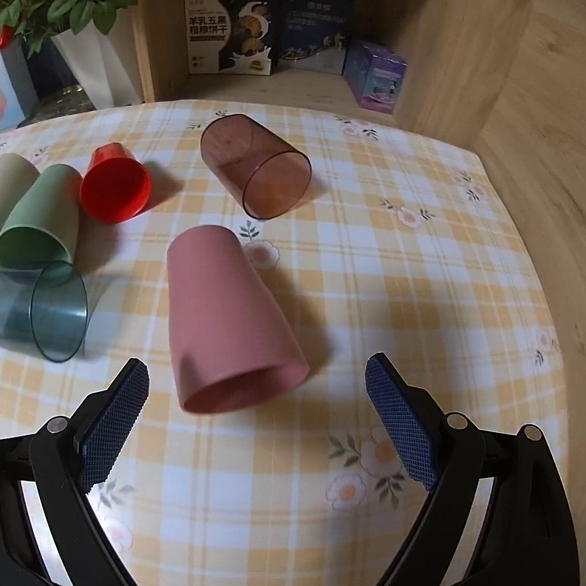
If the image were mistakenly rotated 180 degrees, which side of centre would the light green cup at (53, 223) land on, right or left?
Answer: right
Drawing a vertical divider line midway between the pink cup at (236, 354) and the light green cup at (53, 223), which side of it is the pink cup at (236, 354) on, right or left?
Answer: right
